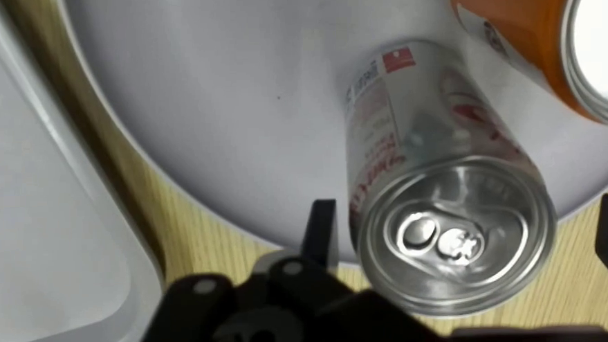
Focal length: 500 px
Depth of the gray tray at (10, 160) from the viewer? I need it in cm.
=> Roughly 22.8 centimeters.
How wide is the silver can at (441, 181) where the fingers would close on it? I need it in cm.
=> 5.3 centimeters or so.
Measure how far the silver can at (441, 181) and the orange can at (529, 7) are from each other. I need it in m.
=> 0.049 meters
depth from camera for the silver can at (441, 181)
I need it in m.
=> Roughly 0.128 meters.
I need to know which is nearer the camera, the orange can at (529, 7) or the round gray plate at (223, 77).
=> I'd say the orange can.
